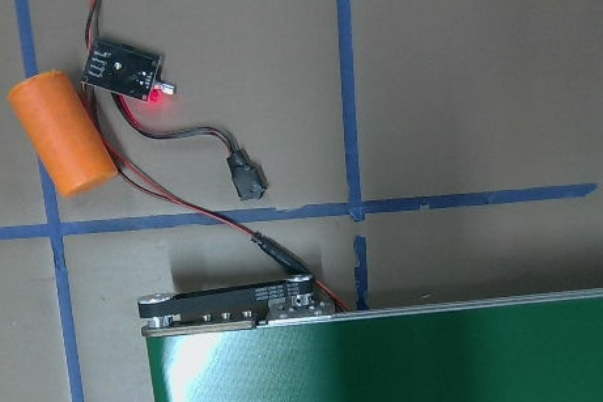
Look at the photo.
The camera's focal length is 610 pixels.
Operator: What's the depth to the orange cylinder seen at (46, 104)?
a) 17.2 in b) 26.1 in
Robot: a
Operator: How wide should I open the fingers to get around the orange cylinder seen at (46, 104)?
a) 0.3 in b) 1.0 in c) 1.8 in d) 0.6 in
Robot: c
